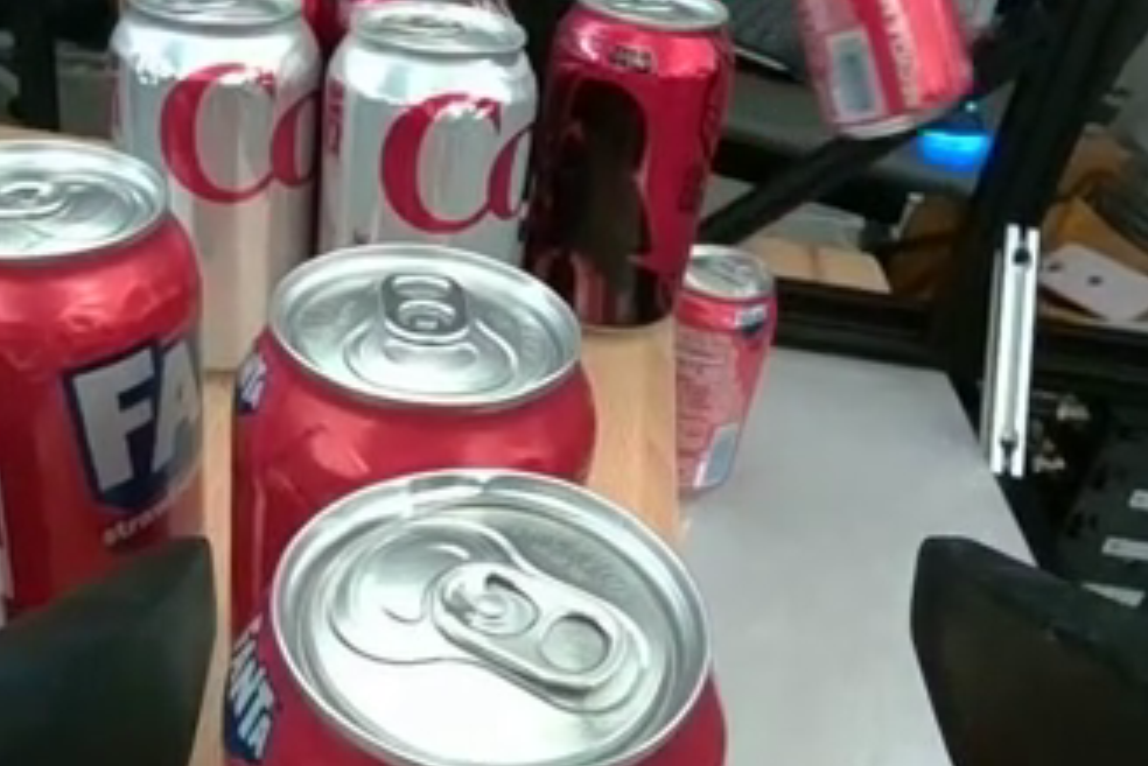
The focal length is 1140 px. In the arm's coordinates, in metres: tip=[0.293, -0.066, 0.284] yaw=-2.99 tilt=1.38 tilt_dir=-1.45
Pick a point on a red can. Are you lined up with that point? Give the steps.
Red can: at (638, 75)
Going straight down, the gripper lands at: (513, 758)
Offset right in the picture: about 0.056 m
Offset up in the picture: about 0.301 m
Picture right, in the arm's axes = (cos(yaw), sin(yaw)) = (cos(-2.99), sin(-2.99)) = (-0.989, -0.151)
Picture up, in the arm's axes = (-sin(yaw), cos(yaw)) = (0.151, -0.989)
Move = offset right * picture right + offset up * picture up = 0.056 * (-0.989, -0.151) + 0.301 * (0.151, -0.989) = (-0.010, -0.306) m
New position = tip + move = (0.293, -0.066) + (-0.010, -0.306) = (0.283, -0.372) m
Length of the move = sqrt((-0.010)^2 + (-0.306)^2) = 0.306 m
Lined up (within 0.02 m)? 0.306 >= 0.02, so no
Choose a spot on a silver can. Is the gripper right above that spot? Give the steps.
Silver can: at (428, 89)
Going straight down, the gripper lands at: (513, 758)
Offset right in the picture: about -0.015 m
Offset up in the picture: about 0.238 m
Picture right, in the arm's axes = (cos(yaw), sin(yaw)) = (cos(-2.99), sin(-2.99)) = (-0.989, -0.151)
Picture up, in the arm's axes = (-sin(yaw), cos(yaw)) = (0.151, -0.989)
Move = offset right * picture right + offset up * picture up = -0.015 * (-0.989, -0.151) + 0.238 * (0.151, -0.989) = (0.051, -0.233) m
New position = tip + move = (0.293, -0.066) + (0.051, -0.233) = (0.344, -0.299) m
Length of the move = sqrt(0.051^2 + (-0.233)^2) = 0.239 m
Lined up (within 0.02 m)? 0.239 >= 0.02, so no
